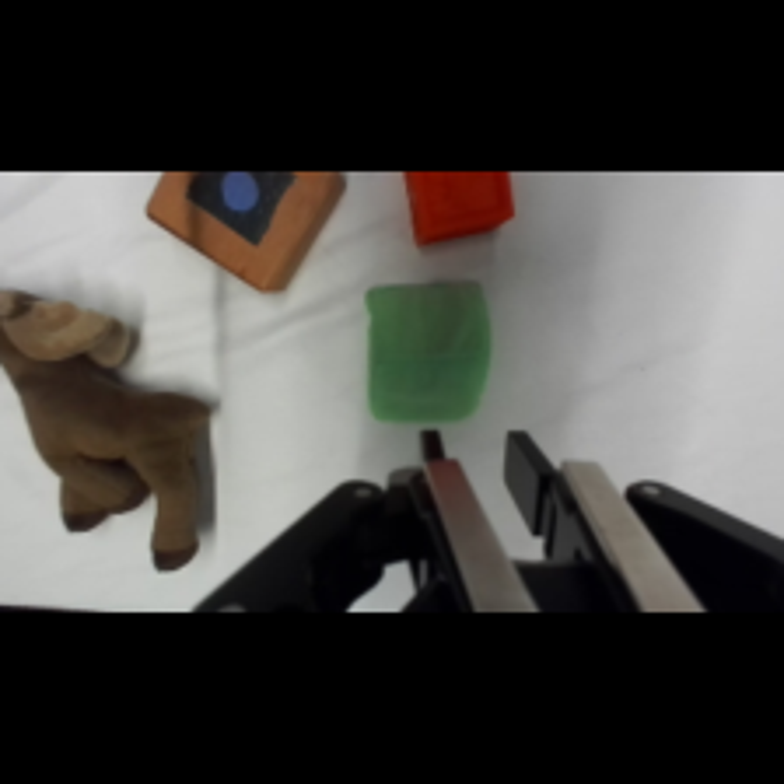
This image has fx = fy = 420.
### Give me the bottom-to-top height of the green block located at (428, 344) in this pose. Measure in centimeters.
Its top is 4.4 cm up.

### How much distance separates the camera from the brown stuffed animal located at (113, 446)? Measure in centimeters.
Close to 28.2 cm.

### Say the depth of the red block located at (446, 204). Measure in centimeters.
It's 24.6 cm away.

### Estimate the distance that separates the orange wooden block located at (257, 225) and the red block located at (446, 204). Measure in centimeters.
Roughly 11.7 cm.

